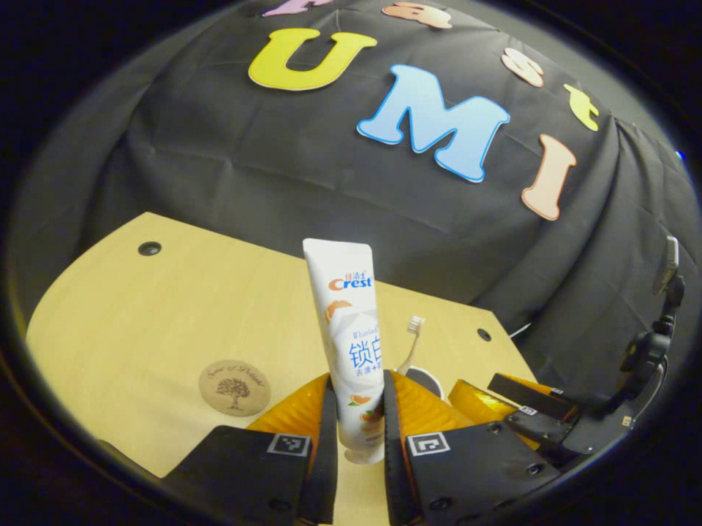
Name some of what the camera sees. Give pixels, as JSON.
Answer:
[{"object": "cup", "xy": [423, 380]}, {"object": "desktop", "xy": [153, 321]}]

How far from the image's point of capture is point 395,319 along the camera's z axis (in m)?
0.533

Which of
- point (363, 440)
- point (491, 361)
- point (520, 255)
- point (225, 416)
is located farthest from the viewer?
point (520, 255)

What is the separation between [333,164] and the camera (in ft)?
1.910

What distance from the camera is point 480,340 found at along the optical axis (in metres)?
0.568

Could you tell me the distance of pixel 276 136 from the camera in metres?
0.538

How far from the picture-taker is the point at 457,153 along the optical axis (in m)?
0.564

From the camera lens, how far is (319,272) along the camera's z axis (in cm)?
10.2

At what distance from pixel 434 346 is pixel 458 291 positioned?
343 mm

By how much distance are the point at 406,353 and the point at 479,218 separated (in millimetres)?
515

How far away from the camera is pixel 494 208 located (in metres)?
0.635

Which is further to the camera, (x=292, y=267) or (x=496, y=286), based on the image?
(x=496, y=286)

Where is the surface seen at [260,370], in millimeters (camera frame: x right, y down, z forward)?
(-137, 181, 298)

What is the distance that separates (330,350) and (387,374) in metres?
0.048

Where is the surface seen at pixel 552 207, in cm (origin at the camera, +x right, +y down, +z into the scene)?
(73.5, -24.3, 60.1)

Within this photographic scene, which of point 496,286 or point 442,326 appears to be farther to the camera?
point 496,286

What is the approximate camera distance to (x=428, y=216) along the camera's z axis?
0.650 m

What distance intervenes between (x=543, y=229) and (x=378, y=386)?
0.937 m
